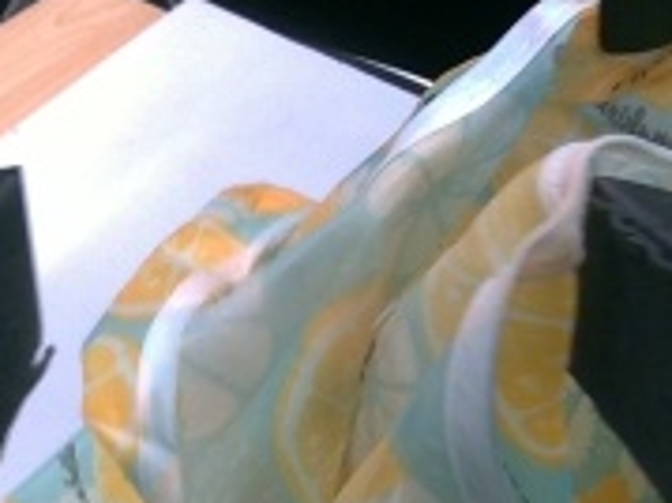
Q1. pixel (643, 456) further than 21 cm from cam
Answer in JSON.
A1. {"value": false}

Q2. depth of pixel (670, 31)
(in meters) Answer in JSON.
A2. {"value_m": 0.174}

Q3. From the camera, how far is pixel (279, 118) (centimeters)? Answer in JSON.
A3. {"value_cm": 52.6}

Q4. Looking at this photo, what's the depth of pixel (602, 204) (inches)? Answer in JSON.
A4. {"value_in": 4.2}

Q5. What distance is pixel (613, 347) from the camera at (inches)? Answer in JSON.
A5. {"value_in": 4.0}

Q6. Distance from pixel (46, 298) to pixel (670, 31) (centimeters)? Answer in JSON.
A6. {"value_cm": 30.3}

